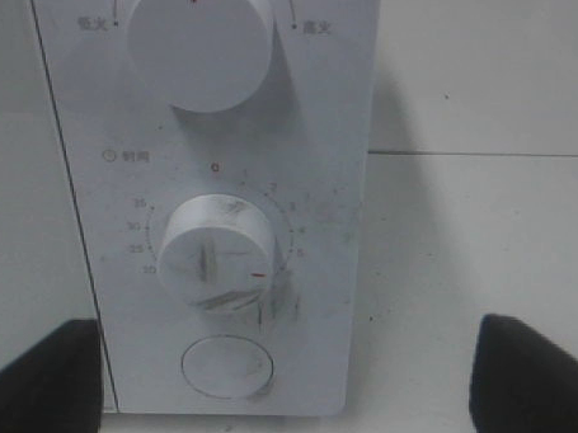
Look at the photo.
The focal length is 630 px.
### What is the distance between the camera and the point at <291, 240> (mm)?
213 millimeters, roughly.

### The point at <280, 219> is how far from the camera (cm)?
Roughly 20.8 centimeters from the viewpoint.

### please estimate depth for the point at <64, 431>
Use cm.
10.1 centimeters.

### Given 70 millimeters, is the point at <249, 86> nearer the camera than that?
no

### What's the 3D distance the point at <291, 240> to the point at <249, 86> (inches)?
The distance is about 2.6 inches.

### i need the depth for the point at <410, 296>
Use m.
Its depth is about 0.356 meters.

